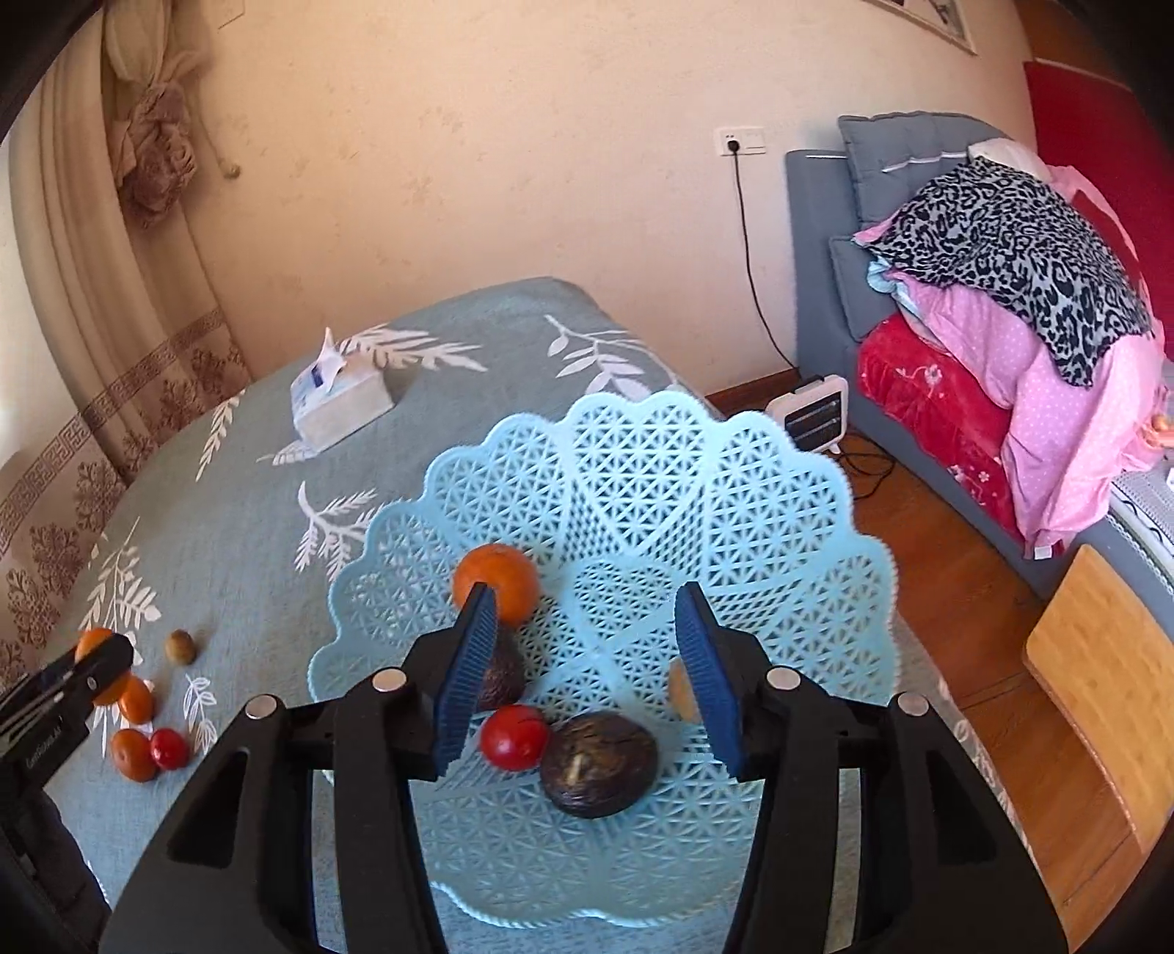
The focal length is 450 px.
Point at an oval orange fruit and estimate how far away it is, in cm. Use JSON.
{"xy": [499, 564], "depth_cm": 18.7}
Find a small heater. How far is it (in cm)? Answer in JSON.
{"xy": [813, 415], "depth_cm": 116.8}
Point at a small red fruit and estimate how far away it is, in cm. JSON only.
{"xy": [515, 733], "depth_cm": 14.3}
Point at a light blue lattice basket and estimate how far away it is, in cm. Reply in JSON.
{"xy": [625, 501], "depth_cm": 21.9}
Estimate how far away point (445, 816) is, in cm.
12.8
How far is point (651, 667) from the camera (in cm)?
16.9
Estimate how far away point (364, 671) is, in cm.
16.0
